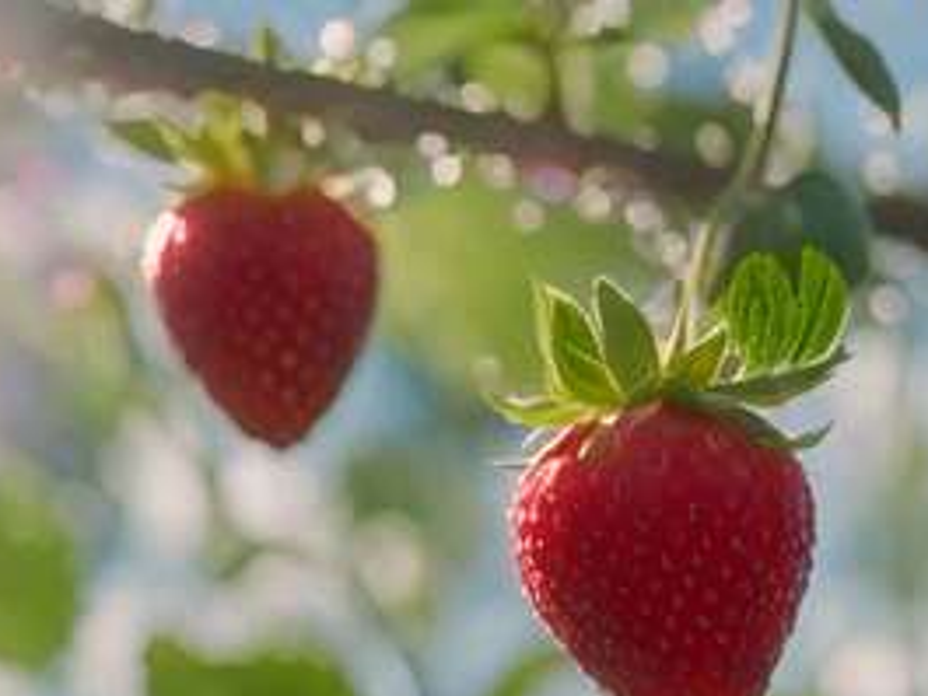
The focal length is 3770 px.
Query: How far is the green calyx at 691,358 located from the blurred red strawberry at 264,302? Tell me briefly.
Result: Close to 7 cm.
Query: Measure the width of the blurred red strawberry at 264,302 from the image. Tell me briefly.
Result: About 3 cm across.
Query: How long is the green calyx at 691,358, as best you can tell? Tell me briefly.
Result: Somewhere around 4 cm.
Query: Give me the range from the camera to the blurred red strawberry at 264,302. Tell me briefly.
Result: About 45 cm from the camera.
